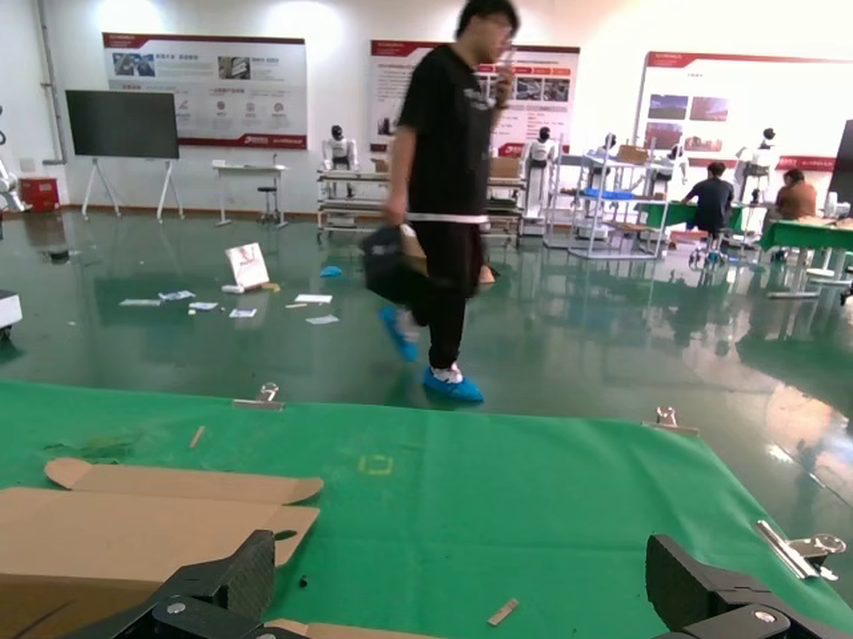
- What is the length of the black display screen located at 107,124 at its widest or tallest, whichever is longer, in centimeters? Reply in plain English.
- 126.6 cm.
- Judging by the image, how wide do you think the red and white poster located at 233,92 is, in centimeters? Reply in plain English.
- It measures about 127.9 cm.
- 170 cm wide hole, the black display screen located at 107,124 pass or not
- yes
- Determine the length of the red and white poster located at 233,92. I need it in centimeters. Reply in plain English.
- Around 237.1 cm, longest side.
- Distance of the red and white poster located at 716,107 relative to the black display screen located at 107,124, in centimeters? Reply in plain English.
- Around 752.4 cm.
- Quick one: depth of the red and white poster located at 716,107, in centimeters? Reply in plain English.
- About 626.8 cm.
